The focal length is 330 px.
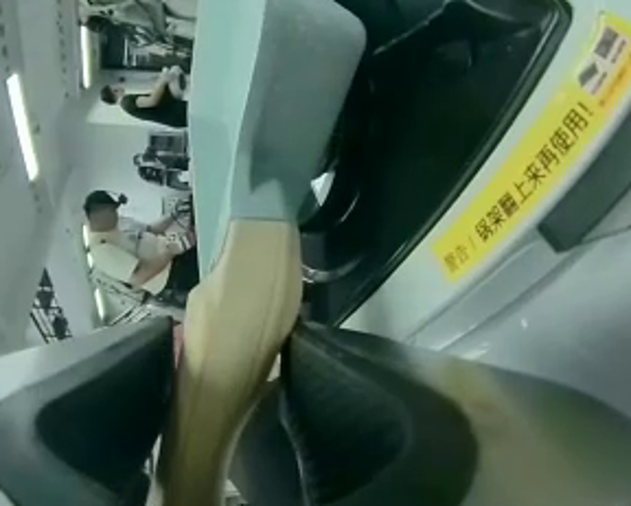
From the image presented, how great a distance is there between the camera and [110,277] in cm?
194.1

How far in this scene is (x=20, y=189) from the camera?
315.6cm

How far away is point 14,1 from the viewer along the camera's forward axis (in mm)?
1783

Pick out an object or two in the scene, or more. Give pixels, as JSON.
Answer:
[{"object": "pan", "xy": [268, 86]}, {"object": "handle", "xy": [211, 426]}]

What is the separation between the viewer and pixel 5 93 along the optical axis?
7.652 ft

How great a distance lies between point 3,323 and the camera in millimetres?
2698

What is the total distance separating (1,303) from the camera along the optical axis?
2.954m

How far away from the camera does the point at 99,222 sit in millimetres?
1824

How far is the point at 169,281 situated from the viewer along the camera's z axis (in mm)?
2137

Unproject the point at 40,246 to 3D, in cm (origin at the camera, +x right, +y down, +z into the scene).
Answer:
(-370.9, 12.8, 362.2)

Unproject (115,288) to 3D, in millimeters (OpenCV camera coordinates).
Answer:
(-1350, 308, 2063)
